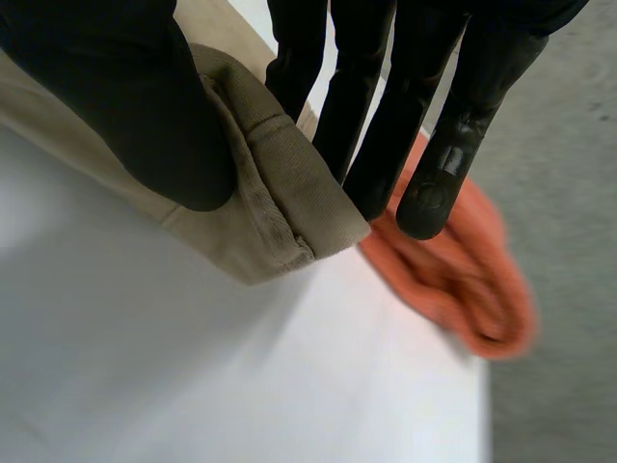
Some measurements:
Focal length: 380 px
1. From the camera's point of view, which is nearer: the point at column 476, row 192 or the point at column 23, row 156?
The point at column 23, row 156.
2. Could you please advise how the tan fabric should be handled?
Please pinch it firmly but gently near the folded edge, and lift it slowly so it doesn't slip or snag.
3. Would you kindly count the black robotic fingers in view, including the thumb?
Five, including the thumb.
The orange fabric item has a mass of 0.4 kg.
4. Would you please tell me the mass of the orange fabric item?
0.4 kg
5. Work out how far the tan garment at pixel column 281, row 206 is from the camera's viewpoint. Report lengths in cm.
11.0 centimetres.
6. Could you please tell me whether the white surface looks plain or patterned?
The white surface looks plain and smooth, with no printed pattern.
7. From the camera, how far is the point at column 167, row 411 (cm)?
15.1 centimetres.
